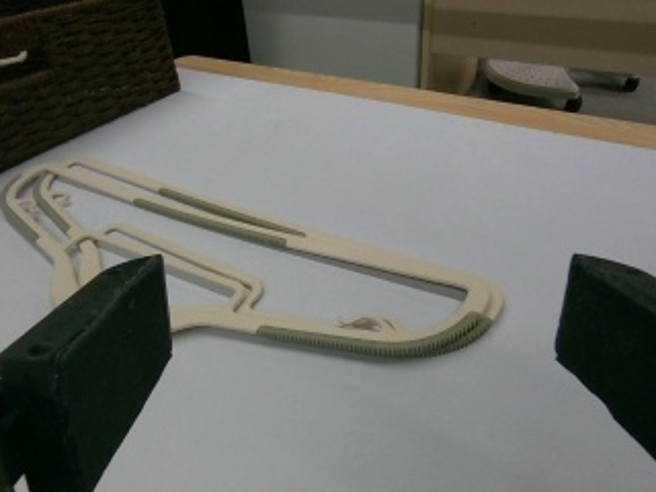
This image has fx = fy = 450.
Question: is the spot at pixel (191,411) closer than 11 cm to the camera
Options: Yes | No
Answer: No

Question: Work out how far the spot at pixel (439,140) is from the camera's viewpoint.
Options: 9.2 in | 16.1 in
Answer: 16.1 in

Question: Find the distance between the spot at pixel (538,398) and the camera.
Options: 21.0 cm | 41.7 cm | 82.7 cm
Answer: 21.0 cm

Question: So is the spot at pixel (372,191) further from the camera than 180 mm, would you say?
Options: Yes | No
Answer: Yes

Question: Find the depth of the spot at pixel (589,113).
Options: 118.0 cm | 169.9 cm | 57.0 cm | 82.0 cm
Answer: 169.9 cm

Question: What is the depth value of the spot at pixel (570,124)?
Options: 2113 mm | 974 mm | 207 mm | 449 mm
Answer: 449 mm

